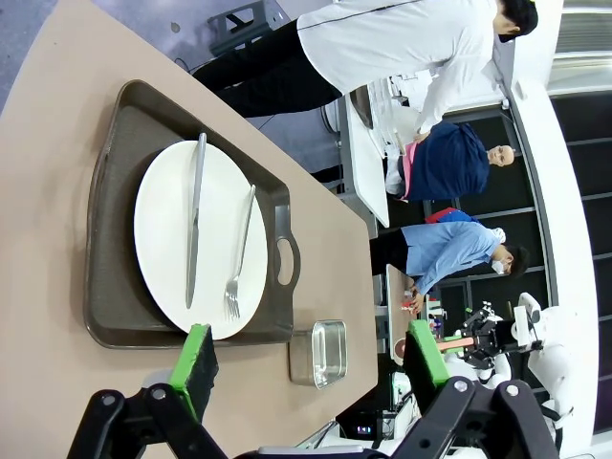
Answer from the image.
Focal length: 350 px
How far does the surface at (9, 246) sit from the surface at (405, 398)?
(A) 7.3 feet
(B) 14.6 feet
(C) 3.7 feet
A
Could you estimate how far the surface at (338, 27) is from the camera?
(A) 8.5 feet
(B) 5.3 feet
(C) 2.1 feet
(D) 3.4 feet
D
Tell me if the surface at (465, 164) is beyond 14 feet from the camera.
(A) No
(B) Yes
A
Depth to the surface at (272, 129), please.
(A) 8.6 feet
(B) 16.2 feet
A
